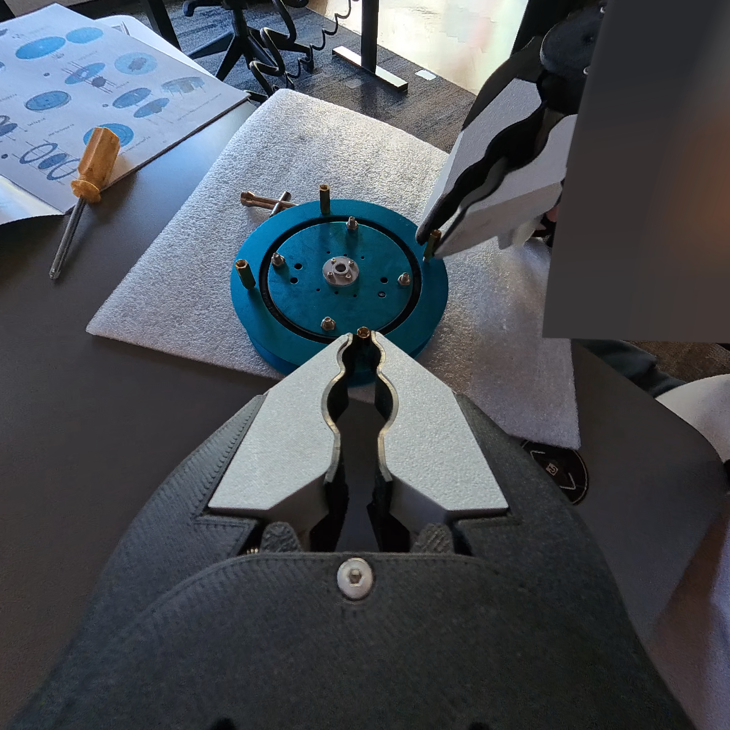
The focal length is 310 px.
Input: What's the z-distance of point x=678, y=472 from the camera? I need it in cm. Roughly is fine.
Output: 15
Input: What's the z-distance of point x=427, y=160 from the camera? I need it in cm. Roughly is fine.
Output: 27
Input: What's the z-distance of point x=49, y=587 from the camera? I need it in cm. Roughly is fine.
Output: 13
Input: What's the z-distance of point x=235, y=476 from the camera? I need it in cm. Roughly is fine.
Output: 7
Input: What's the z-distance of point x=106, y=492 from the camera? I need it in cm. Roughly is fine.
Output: 15
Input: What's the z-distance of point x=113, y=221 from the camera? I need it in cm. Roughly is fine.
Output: 23
